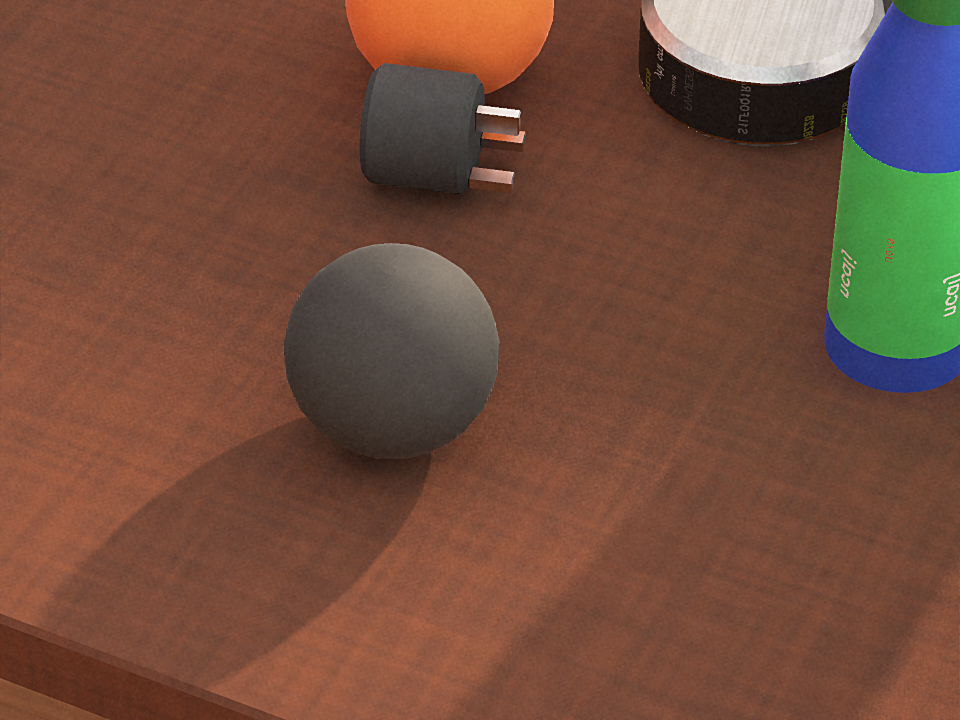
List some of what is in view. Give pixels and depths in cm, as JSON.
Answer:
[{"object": "plug", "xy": [433, 131], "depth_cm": 110.5}, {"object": "can", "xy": [754, 64], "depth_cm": 113.0}]

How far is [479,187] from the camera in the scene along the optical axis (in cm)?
112.0

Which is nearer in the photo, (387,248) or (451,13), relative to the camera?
(387,248)

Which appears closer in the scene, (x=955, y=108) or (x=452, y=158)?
(x=955, y=108)

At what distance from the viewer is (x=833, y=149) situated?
115.2 cm

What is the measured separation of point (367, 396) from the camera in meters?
0.997

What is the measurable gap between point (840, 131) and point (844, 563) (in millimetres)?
208

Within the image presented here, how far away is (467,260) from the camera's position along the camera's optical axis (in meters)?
1.108

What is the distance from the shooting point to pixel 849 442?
1.046 metres

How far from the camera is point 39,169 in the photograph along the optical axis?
114.2 centimetres

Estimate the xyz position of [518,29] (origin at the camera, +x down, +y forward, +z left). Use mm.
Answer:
(-113, 1135, -13)

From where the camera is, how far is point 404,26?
1.128m

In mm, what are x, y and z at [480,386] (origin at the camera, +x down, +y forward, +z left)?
(8, 1011, 0)

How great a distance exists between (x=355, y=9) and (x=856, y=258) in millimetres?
213

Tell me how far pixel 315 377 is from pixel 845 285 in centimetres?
17.3

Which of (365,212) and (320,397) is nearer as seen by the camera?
(320,397)

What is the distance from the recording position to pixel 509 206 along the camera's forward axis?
1129 millimetres

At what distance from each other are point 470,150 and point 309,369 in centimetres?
14.2
